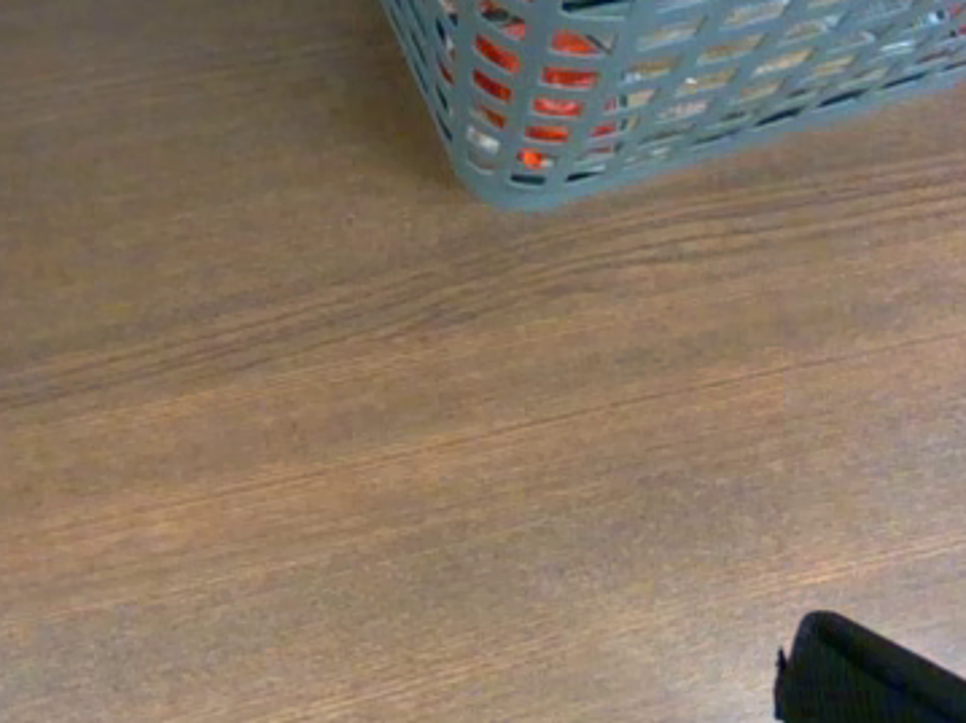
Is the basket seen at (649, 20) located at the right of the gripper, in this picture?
yes
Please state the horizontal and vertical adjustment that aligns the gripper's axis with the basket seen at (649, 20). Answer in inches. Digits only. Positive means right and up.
4.3, 1.7
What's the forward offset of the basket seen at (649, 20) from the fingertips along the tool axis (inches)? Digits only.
10.7
